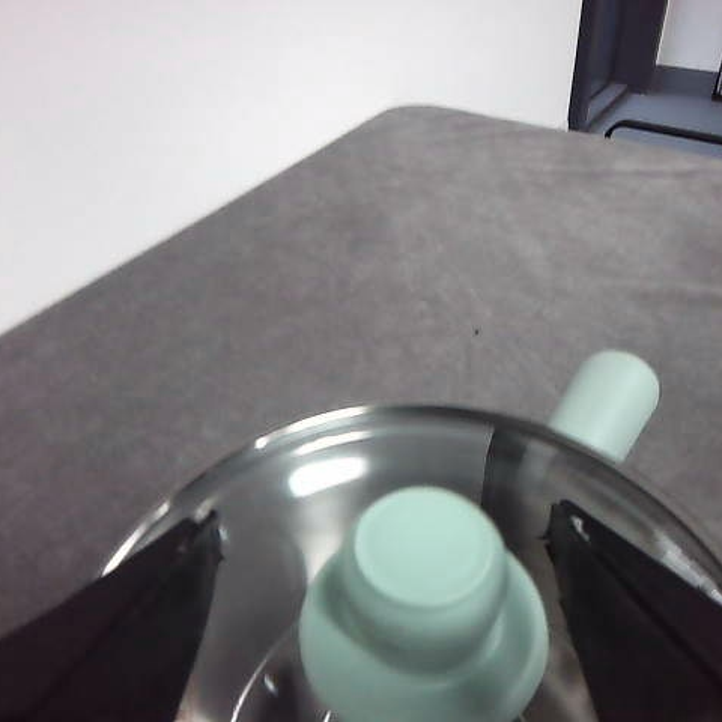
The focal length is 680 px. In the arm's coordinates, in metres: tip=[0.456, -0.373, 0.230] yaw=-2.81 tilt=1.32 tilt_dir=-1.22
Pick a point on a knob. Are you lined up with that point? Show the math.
Knob: pixel (423, 594)
Going straight down, the gripper lands at: (393, 540)
Gap right in the picture ≈ 0.004 m
Gap up in the picture ≈ -0.010 m
Picture right, in the arm's axes = (cos(yaw), sin(yaw)) = (cos(-2.81), sin(-2.81)) = (-0.946, -0.326)
Picture up, in the arm's axes = (-sin(yaw), cos(yaw)) = (0.326, -0.946)
Move = gap right * picture right + gap up * picture up = 0.004 * (-0.946, -0.326) + (-0.010) * (0.326, -0.946) = (-0.007, 0.008) m
Goal = tip + move = (0.456, -0.373) + (-0.007, 0.008) = (0.449, -0.365) m
Length of the move = sqrt((-0.007)^2 + 0.008^2) = 0.011 m
Lined up (within 0.02 m)? 0.011 < 0.02, so yes
